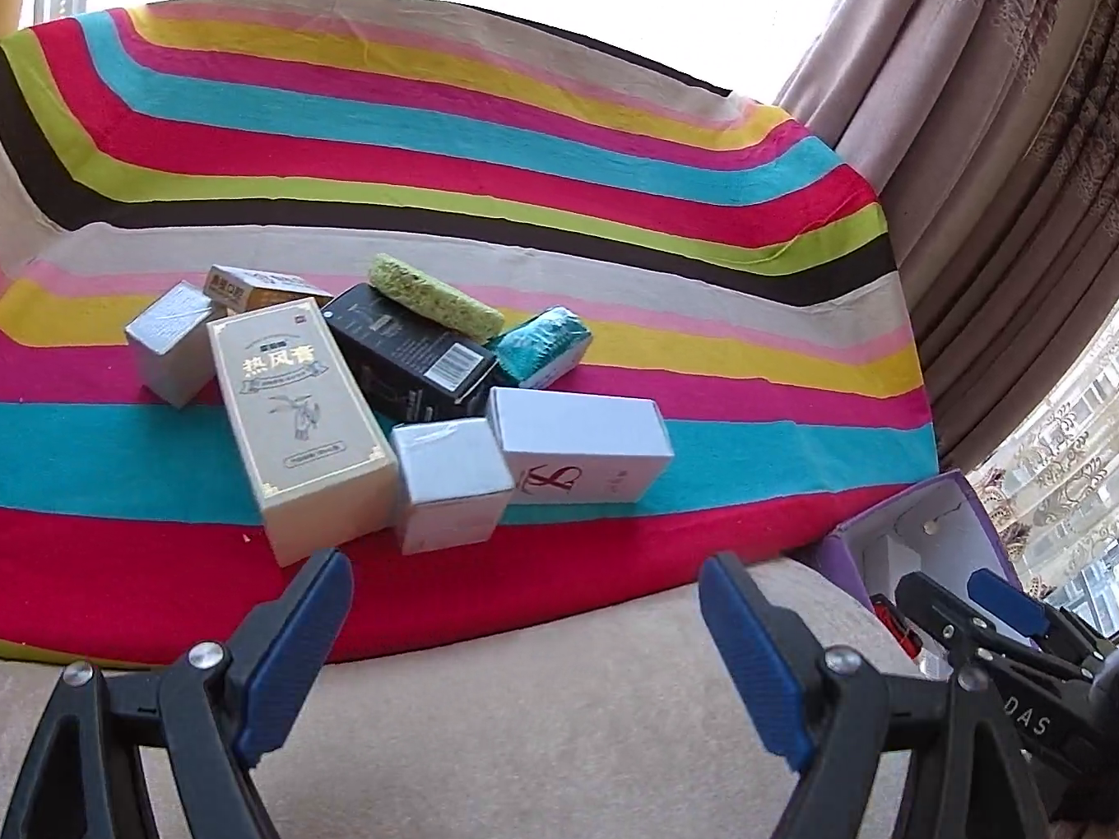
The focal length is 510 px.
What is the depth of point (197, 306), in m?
0.196
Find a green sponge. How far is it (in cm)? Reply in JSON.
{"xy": [434, 295], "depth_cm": 22.9}
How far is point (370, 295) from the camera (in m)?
0.236
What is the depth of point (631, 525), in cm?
24.3
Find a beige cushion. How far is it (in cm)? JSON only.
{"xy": [520, 767], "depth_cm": 10.7}
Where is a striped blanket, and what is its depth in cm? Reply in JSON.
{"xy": [109, 479], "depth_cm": 17.0}
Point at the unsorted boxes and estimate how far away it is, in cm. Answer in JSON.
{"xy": [306, 429], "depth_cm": 16.5}
